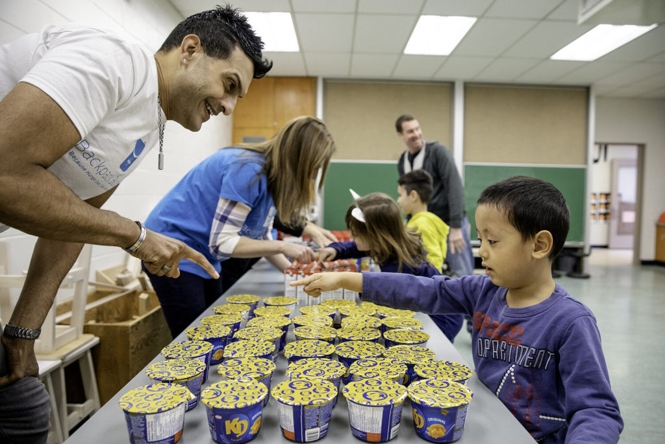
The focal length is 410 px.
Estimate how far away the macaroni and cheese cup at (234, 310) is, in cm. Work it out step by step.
Edges: (213, 308), (245, 326)
Physical span: about 11.6 cm
Span in the image = sqrt((245 - 213)^2 + (326 - 308)^2) = 37 px
Depth = focal length * physical span / span in the image = 410 * 11.6 / 37 = 128.5 cm
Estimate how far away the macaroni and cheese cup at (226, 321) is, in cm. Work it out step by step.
Edges: (200, 321), (244, 321)
Physical span: about 12.5 cm
Span in the image = 244 - 200 = 44 px
Depth = focal length * physical span / span in the image = 410 * 12.5 / 44 = 116.5 cm
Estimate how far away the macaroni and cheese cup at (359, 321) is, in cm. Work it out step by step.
Edges: (341, 322), (381, 322)
Physical span: about 11.8 cm
Span in the image = 381 - 341 = 40 px
Depth = focal length * physical span / span in the image = 410 * 11.8 / 40 = 121.0 cm
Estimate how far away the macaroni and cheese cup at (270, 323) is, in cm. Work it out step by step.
Edges: (249, 320), (285, 345)
Physical span: about 12.6 cm
Span in the image = sqrt((285 - 249)^2 + (345 - 320)^2) = 44 px
Depth = focal length * physical span / span in the image = 410 * 12.6 / 44 = 117.4 cm
